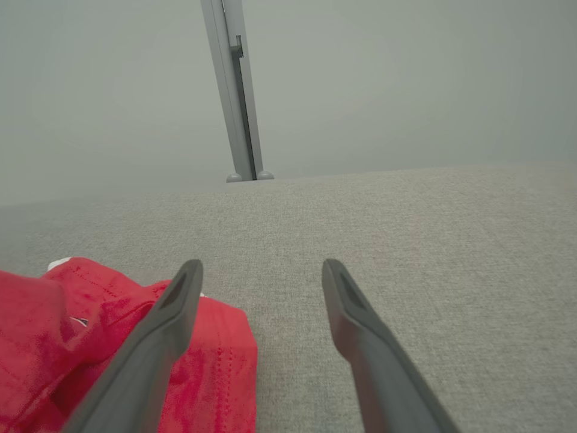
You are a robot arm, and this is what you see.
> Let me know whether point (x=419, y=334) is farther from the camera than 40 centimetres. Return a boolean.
False
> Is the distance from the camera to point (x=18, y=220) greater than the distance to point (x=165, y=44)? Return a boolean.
False
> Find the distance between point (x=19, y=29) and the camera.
About 53.5 centimetres.
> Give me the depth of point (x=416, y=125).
About 64.0 centimetres.
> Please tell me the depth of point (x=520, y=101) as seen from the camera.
About 61.4 centimetres.
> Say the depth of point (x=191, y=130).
About 64.6 centimetres.
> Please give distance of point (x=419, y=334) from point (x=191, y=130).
About 61.5 centimetres.
